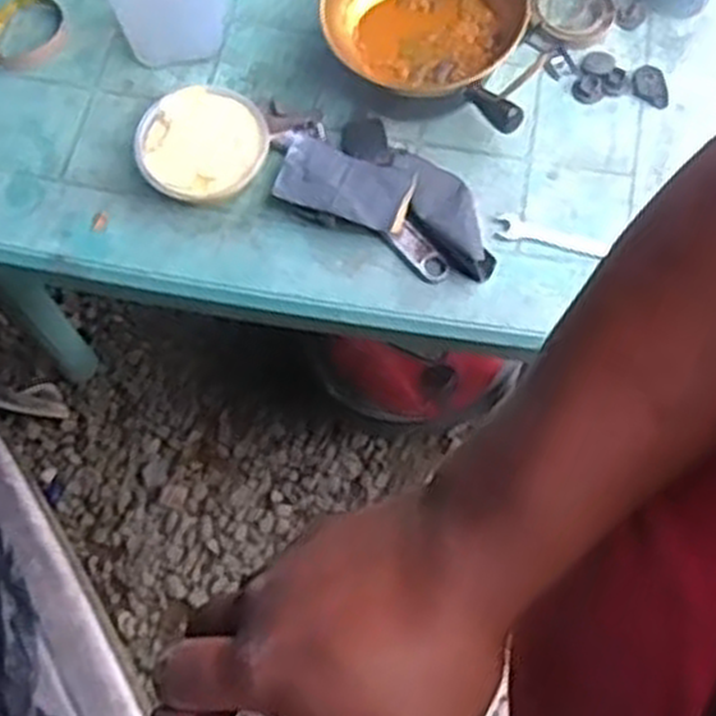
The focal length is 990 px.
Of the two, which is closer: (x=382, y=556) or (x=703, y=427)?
(x=703, y=427)

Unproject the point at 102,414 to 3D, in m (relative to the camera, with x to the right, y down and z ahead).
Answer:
(-0.383, 0.080, 1.547)

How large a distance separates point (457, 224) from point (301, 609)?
20.06 inches

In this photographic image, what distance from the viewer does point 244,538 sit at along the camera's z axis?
150.0 centimetres

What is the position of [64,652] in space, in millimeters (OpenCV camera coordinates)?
(-296, 294, 1081)

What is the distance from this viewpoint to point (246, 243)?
88.8 centimetres

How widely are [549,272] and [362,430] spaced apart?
0.70 meters

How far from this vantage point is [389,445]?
4.972 ft

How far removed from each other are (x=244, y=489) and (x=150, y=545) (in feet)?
0.50

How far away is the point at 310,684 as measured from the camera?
382 mm

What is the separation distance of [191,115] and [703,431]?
0.66m

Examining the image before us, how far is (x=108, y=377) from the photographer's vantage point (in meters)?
1.56

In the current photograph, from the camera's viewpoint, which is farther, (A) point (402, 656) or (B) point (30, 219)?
(B) point (30, 219)

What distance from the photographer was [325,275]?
87.4cm

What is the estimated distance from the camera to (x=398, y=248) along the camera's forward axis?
2.866 ft

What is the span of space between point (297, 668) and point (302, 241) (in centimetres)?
55.0

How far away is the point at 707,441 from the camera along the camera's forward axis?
0.35 m

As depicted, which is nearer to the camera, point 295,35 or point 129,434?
point 295,35

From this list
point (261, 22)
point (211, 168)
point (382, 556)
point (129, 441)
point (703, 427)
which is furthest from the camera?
point (129, 441)

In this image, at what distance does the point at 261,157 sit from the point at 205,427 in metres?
0.74

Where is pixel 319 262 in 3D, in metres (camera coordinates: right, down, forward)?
(-0.034, -0.086, 0.879)

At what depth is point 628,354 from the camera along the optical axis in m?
0.35

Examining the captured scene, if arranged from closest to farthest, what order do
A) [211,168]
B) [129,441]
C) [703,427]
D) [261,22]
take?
[703,427] < [211,168] < [261,22] < [129,441]
